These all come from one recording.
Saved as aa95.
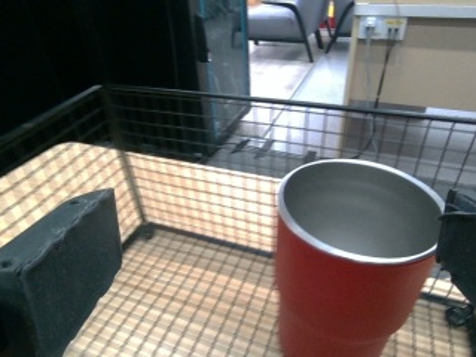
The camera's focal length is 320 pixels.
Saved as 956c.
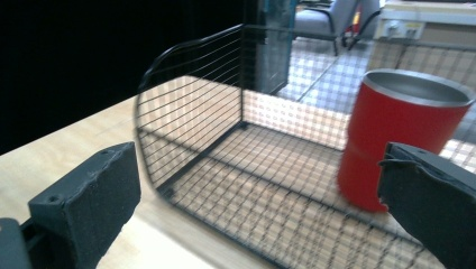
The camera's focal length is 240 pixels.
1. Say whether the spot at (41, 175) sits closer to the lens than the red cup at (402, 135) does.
no
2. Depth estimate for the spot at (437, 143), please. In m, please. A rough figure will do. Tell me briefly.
0.2 meters from the camera.
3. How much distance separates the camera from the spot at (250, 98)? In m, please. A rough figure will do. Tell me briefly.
The camera is 0.5 meters from the spot at (250, 98).
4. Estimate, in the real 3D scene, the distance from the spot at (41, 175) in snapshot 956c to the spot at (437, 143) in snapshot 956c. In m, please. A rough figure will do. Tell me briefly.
My estimate is 0.4 meters.
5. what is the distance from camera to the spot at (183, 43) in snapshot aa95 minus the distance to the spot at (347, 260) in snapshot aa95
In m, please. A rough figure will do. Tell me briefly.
by 1.1 meters
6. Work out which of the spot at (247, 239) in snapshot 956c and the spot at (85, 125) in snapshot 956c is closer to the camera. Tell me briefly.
The spot at (247, 239) in snapshot 956c is in front.
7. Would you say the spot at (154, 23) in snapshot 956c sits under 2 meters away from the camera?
yes
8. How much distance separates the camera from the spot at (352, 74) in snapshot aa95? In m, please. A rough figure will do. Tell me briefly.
Approximately 1.4 meters.
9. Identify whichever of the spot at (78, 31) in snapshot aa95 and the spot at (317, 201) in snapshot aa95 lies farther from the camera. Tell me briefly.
The spot at (78, 31) in snapshot aa95 is further.
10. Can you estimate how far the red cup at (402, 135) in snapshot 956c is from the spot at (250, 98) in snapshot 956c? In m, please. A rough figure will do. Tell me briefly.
~0.4 meters
